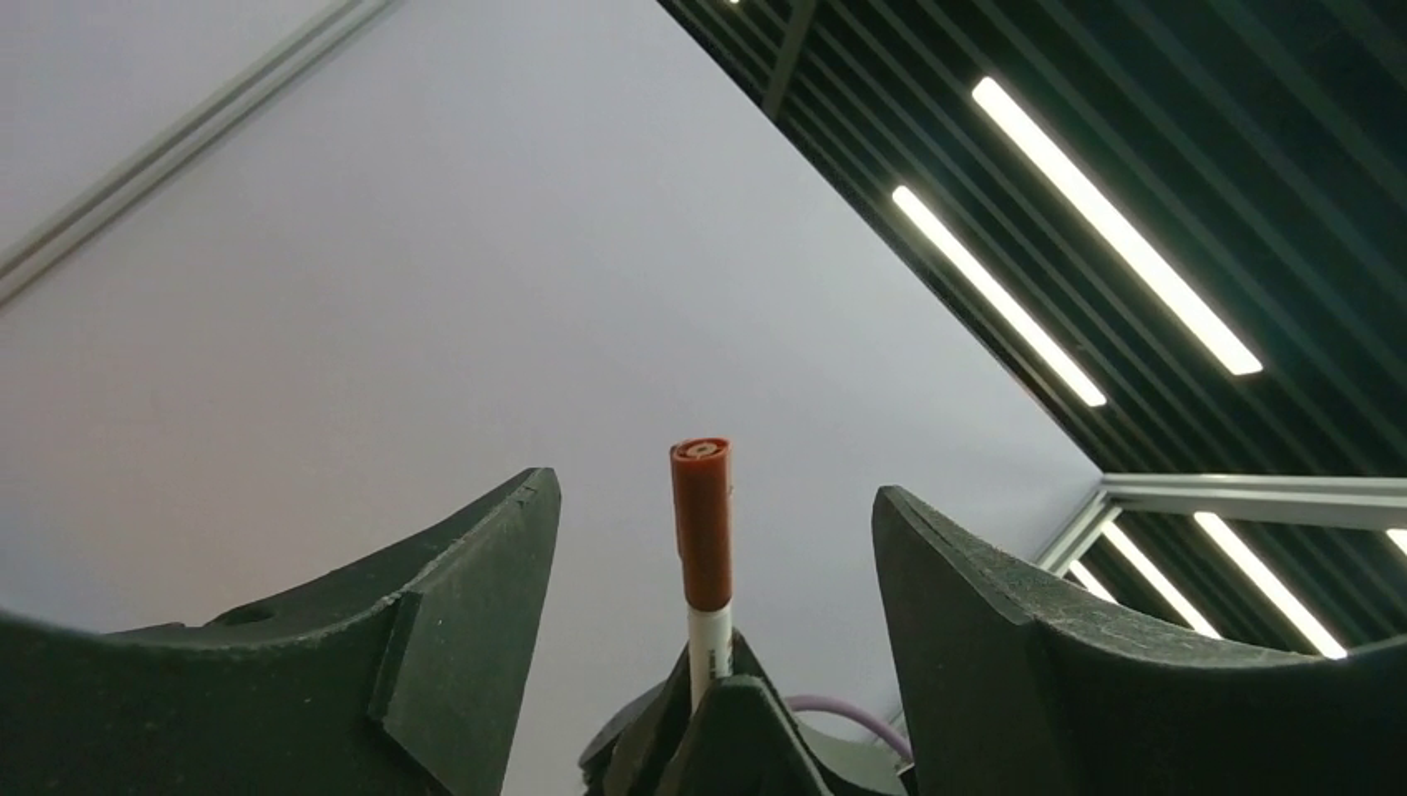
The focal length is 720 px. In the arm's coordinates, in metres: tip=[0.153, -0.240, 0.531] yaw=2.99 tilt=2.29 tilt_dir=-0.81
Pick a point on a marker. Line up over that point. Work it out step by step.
Marker: pixel (701, 455)
Going straight down, the gripper lands at: (689, 519)
Gap right in the picture ≈ -0.006 m
Gap up in the picture ≈ -0.013 m (as if seen from straight overhead; perspective puts the point's pixel above the landing spot)
Picture right, in the arm's axes = (cos(yaw), sin(yaw)) = (cos(2.99), sin(2.99)) = (-0.989, 0.151)
Picture up, in the arm's axes = (-sin(yaw), cos(yaw)) = (-0.151, -0.989)
Move = gap right · picture right + gap up · picture up = -0.006 · (-0.989, 0.151) + (-0.013) · (-0.151, -0.989) = (0.008, 0.012) m
New position = tip + move = (0.153, -0.240) + (0.008, 0.012) = (0.161, -0.228) m
Length of the move = √(0.008² + 0.012²) = 0.014 m
Lined up before the move (within 0.02 m)? 0.014 < 0.02, so yes
